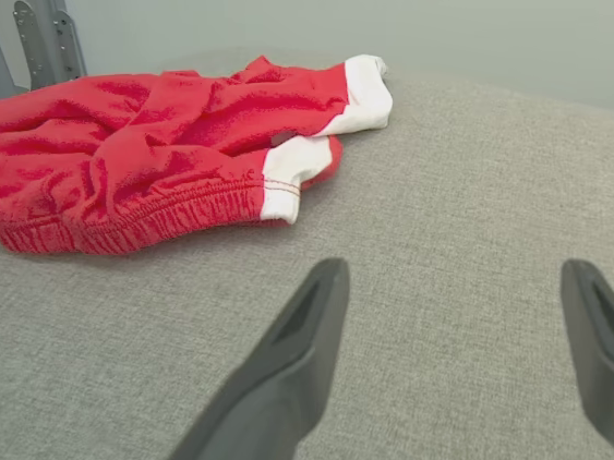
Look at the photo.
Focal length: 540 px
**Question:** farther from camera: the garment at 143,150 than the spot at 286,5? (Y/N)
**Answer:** N.

